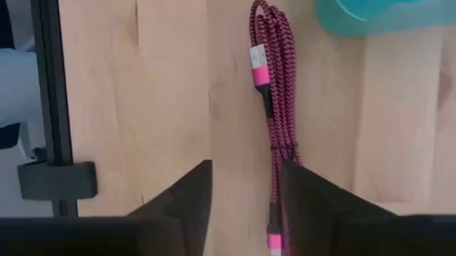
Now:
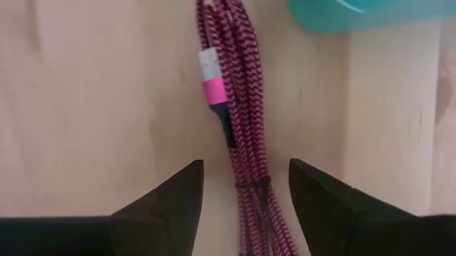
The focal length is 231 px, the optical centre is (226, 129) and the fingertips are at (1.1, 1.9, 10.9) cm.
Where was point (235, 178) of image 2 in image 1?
[271, 142]
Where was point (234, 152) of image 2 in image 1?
[272, 121]
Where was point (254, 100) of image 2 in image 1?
[289, 82]
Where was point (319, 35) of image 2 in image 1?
[341, 39]
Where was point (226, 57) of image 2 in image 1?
[271, 51]
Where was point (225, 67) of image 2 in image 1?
[270, 58]
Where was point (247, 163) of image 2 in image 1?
[281, 129]
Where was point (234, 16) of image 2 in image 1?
[279, 22]
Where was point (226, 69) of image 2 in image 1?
[270, 59]
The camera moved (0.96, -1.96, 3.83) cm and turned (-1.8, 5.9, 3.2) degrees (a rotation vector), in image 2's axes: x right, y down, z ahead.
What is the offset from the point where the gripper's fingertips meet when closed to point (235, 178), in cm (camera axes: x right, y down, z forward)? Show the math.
Same point in image 1: (271, 142)
Lens distortion: small
Corrected for the turn = (271, 142) rotated by (1.8, -5.9, -3.2) degrees = (247, 133)
Shift in y = 133 - 178 = -45 px
Pixels from centre = 133 - 129 = 4 px
Depth = (focal length × move down - pixels from centre × move ahead) / shift = (231 × (-1.96) - 4 × 3.83) / (-45) = (-452.76 - 15.32) / (-45) = -468.08 / (-45) = 10.4 cm
Right of the camera = (x - centre x) × depth / focal length = (235 - 226) × 10.4 / 231 = 0.4 cm
Down from the camera = (y - centre y) × depth / focal length = (178 - 129) × 10.4 / 231 = 2.2 cm
From the fingertips = (right, down, depth) - fingertips = (0.4, 2.2, 10.4) - (1.1, 1.9, 10.9) = (-0.7, 0.3, -0.5) cm
Between the fingers? yes
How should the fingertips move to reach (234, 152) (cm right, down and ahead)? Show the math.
Same point in image 1: (272, 121)
Lens distortion: small
Corrected for the turn = (272, 121) rotated by (1.8, -5.9, -3.2) degrees = (247, 112)
Shift in y = 112 - 152 = -40 px
Pixels from centre = 112 - 129 = -17 px
Depth = (focal length × move down - pixels from centre × move ahead) / shift = (231 × (-1.96) - (-17) × 3.83) / (-40) = (-452.76 - (-65.11)) / (-40) = -387.65 / (-40) = 9.7 cm
Right of the camera = (x - centre x) × depth / focal length = (234 - 226) × 9.7 / 231 = 0.3 cm
Down from the camera = (y - centre y) × depth / focal length = (152 - 129) × 9.7 / 231 = 1.0 cm
From the fingertips = (right, down, depth) - fingertips = (0.3, 1.0, 9.7) - (1.1, 1.9, 10.9) = (-0.8, -0.9, -1.2) cm
Between the fingers? maybe
